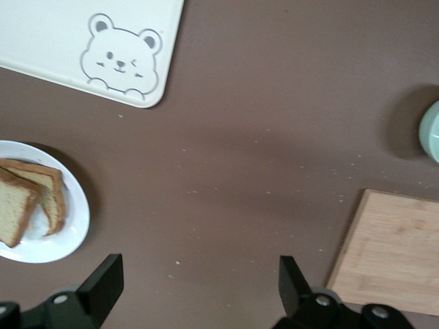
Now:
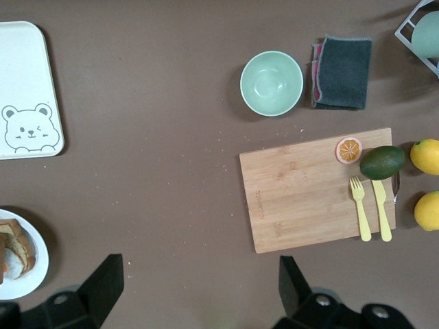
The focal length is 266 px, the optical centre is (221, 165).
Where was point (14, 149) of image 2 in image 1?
[88, 78]
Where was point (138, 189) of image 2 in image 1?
[229, 186]
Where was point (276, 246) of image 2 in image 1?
[352, 298]
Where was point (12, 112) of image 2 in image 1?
[105, 26]
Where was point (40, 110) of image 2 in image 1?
[146, 39]
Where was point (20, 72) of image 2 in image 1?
out of view
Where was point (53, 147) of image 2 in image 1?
[144, 95]
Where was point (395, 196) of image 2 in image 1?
out of view
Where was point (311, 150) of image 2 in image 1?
out of view
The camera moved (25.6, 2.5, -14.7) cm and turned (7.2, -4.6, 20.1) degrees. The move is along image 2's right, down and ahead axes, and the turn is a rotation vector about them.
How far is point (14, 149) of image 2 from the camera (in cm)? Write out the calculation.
Match in image 1: (88, 78)
Lens distortion: small
With the camera's turn undone = (88, 78) rotated by (-7.2, 4.6, -20.1) degrees = (101, 159)
Parallax in x = 101 - 14 = 87 px
Pixels from centre = 101 - 221 = -120 px
Depth = (focal length * move right - pixels from centre * move ahead) / parallax = (266 * 25.6 - (-120) * (-14.7)) / 87 = (6809.6 - 1764) / 87 = 5045.6 / 87 = 58.0 cm
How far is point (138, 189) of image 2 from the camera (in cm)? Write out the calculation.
Match in image 1: (229, 186)
Lens distortion: small
With the camera's turn undone = (229, 186) rotated by (-7.2, 4.6, -20.1) degrees = (263, 212)
Parallax in x = 263 - 138 = 125 px
Pixels from centre = 263 - 221 = 42 px
Depth = (focal length * move right - pixels from centre * move ahead) / parallax = (266 * 25.6 - 42 * (-14.7)) / 125 = (6809.6 - (-617.4)) / 125 = 7427 / 125 = 59.4 cm
